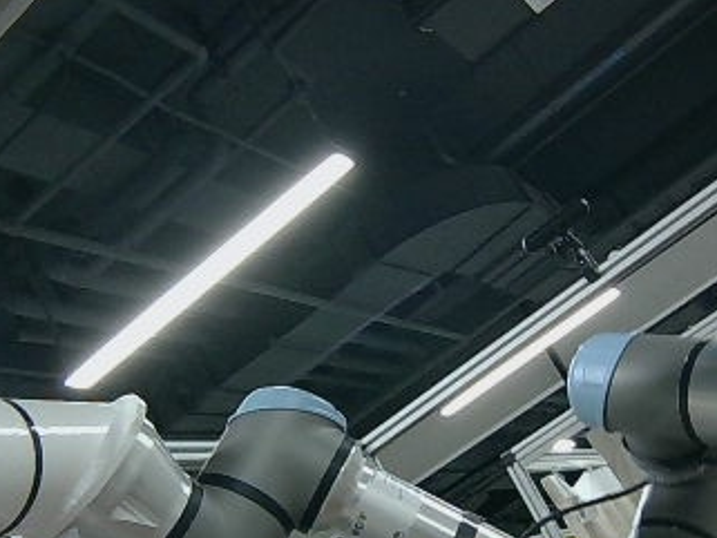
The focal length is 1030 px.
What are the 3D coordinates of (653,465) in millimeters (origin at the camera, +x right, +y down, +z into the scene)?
(228, 152, 777)

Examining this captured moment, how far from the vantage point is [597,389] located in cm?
77.3

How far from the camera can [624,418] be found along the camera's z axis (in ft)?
2.49

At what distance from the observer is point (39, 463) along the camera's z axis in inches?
34.57

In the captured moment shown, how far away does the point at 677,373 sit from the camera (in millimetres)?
724

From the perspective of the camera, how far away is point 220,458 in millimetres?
1083

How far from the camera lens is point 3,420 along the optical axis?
0.88 meters

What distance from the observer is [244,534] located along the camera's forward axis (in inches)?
39.42

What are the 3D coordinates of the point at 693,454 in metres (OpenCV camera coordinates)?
(0.249, 0.137, 0.744)

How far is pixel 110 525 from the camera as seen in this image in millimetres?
935

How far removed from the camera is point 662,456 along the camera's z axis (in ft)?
2.49
